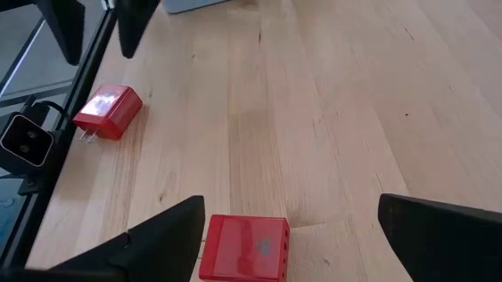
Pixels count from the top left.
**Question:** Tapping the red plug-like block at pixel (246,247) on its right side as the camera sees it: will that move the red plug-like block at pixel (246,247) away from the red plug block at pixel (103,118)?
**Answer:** No.

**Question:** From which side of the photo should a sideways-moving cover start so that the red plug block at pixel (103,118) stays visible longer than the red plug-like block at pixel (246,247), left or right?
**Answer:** Right.

